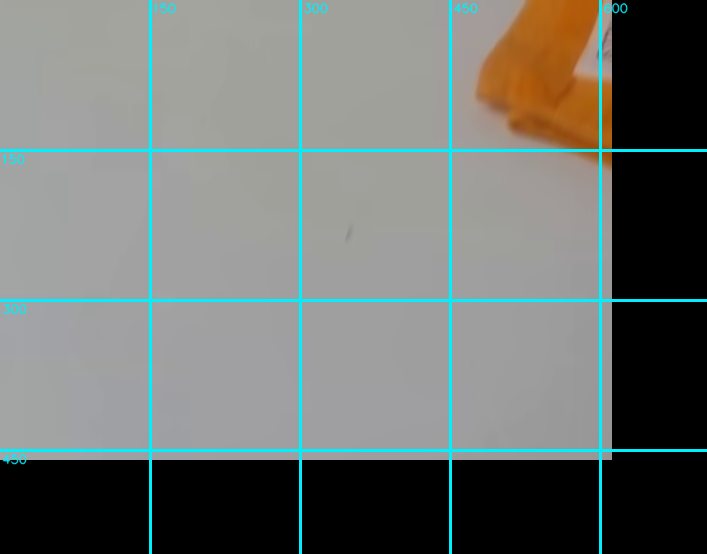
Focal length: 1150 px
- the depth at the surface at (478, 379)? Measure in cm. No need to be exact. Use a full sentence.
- The z-distance from the camera to the surface at (478, 379) is 43 centimeters.
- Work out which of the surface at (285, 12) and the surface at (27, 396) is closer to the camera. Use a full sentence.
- Of the surface at (285, 12) and the surface at (27, 396), the lower depth value goes to the surface at (27, 396).
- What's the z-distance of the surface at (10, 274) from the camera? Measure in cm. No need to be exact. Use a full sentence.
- Along the camera's viewing axis, the surface at (10, 274) is 45 centimeters out.
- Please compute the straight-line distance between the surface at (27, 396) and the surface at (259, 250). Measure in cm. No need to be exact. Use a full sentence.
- A string stretched from the surface at (27, 396) to the surface at (259, 250) would measure 11 centimeters.
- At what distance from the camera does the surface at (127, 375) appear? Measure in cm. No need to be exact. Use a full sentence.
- The z-distance from the camera to the surface at (127, 375) is 43 centimeters.
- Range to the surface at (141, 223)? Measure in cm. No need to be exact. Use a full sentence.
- The surface at (141, 223) lies at roughly 46 centimeters from the camera.
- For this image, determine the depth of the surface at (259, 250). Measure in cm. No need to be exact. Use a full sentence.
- The surface at (259, 250) has a depth from the camera of 46 centimeters.
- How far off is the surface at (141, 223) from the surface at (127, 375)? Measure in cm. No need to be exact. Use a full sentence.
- A string stretched from the surface at (127, 375) to the surface at (141, 223) would measure 7 centimeters.
